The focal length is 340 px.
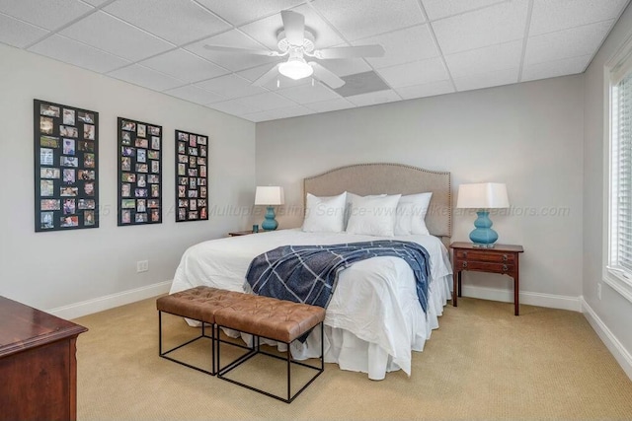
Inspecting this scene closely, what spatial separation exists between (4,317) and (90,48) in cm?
261

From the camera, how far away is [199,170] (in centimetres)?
457

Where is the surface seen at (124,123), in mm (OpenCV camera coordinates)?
(-2071, -942, 3672)

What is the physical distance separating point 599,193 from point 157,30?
381cm

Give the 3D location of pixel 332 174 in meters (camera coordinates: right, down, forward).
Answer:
(0.23, -0.51, 4.77)

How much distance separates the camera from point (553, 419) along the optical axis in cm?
174

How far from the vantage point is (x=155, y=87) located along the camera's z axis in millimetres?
3855

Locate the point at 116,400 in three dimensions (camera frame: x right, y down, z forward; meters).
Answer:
(-1.14, 1.09, 1.93)

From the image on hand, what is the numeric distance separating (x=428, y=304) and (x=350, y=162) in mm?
2450

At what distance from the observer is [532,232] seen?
12.0 feet

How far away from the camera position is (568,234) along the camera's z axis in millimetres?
3496

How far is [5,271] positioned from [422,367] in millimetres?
3426

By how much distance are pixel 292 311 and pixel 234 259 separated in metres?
0.86

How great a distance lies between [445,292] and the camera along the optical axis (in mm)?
3658

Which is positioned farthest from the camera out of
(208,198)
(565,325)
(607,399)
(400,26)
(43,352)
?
(208,198)

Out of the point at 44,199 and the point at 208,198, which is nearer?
the point at 44,199

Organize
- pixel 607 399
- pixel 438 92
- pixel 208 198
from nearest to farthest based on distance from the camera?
pixel 607 399, pixel 438 92, pixel 208 198

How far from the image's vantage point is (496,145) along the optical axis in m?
3.80

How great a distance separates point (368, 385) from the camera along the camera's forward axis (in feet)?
6.79

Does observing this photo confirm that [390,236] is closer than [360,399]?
No

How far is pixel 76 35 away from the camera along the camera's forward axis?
8.72 ft

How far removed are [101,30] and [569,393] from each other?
4.00 metres

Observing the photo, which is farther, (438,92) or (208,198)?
(208,198)
